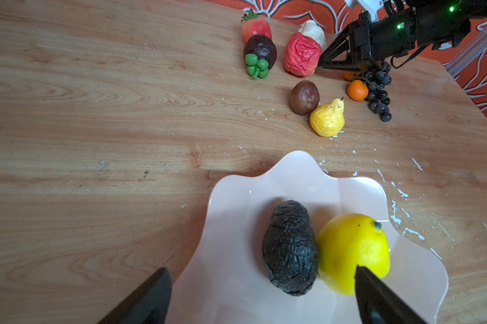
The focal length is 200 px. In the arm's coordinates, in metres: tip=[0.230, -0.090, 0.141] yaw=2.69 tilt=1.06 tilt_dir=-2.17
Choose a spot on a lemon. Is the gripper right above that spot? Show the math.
Lemon: pixel (351, 248)
Where the gripper would land: (229, 291)
Gap right in the image ~ 0.096 m
Gap up in the image ~ 0.027 m
Image right, in the arm's axes = (cos(yaw), sin(yaw)) = (cos(2.69), sin(2.69)) = (-0.900, 0.436)
Image up, in the arm's axes = (-sin(yaw), cos(yaw)) = (-0.436, -0.900)
Move = gap right * image right + gap up * image up = 0.096 * (-0.900, 0.436) + 0.027 * (-0.436, -0.900) = (-0.098, 0.018) m
New position = tip + move = (0.230, -0.090) + (-0.098, 0.018) = (0.132, -0.072) m
Distance to move = sqrt((-0.098)**2 + 0.018**2) = 0.100 m
Lined up (within 0.02 m)? 0.100 >= 0.02, so no
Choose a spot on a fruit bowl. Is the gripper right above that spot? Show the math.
Fruit bowl: pixel (234, 299)
Where the gripper would land: (229, 291)
Gap right in the image ~ 0.005 m
Gap up in the image ~ -0.006 m
Image right, in the arm's axes = (cos(yaw), sin(yaw)) = (cos(2.69), sin(2.69)) = (-0.900, 0.436)
Image up, in the arm's axes = (-sin(yaw), cos(yaw)) = (-0.436, -0.900)
Move = gap right * image right + gap up * image up = 0.005 * (-0.900, 0.436) + (-0.006) * (-0.436, -0.900) = (-0.002, 0.008) m
New position = tip + move = (0.230, -0.090) + (-0.002, 0.008) = (0.228, -0.082) m
Distance to move = sqrt((-0.002)**2 + 0.008**2) = 0.008 m
Lined up (within 0.02 m)? 0.008 < 0.02, so yes
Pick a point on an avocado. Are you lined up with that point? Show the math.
Avocado: pixel (291, 248)
Where the gripper would land: (229, 291)
Gap right in the image ~ 0.049 m
Gap up in the image ~ 0.029 m
Image right, in the arm's axes = (cos(yaw), sin(yaw)) = (cos(2.69), sin(2.69)) = (-0.900, 0.436)
Image up, in the arm's axes = (-sin(yaw), cos(yaw)) = (-0.436, -0.900)
Move = gap right * image right + gap up * image up = 0.049 * (-0.900, 0.436) + 0.029 * (-0.436, -0.900) = (-0.057, -0.005) m
New position = tip + move = (0.230, -0.090) + (-0.057, -0.005) = (0.173, -0.095) m
Distance to move = sqrt((-0.057)**2 + (-0.005)**2) = 0.057 m
Lined up (within 0.02 m)? 0.057 >= 0.02, so no
